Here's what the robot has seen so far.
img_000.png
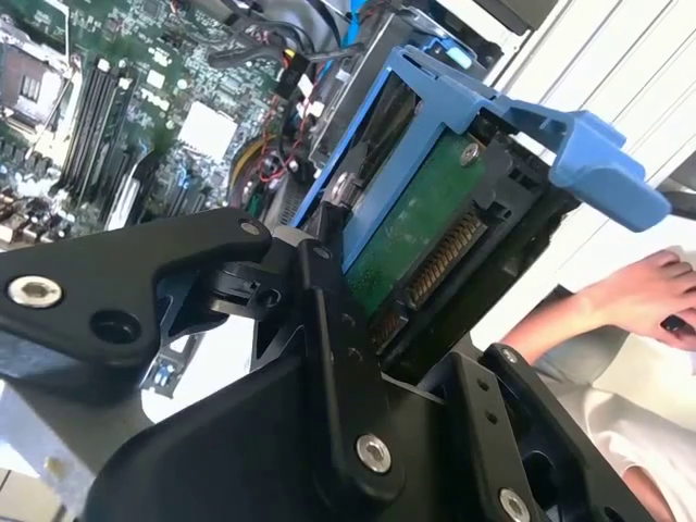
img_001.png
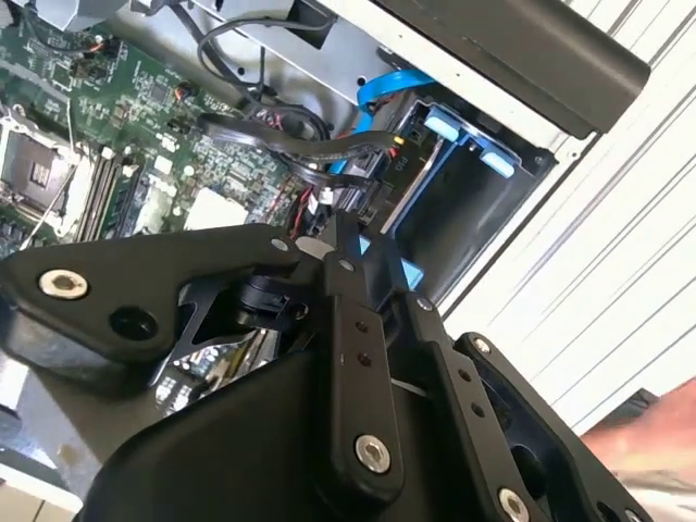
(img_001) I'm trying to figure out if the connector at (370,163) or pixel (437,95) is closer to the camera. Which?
Pixel (437,95).
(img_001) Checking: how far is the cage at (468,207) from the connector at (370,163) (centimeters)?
8.0 centimetres.
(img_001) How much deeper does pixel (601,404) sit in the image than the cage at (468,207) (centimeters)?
17.4 centimetres.
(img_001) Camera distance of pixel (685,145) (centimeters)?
32.4 centimetres.
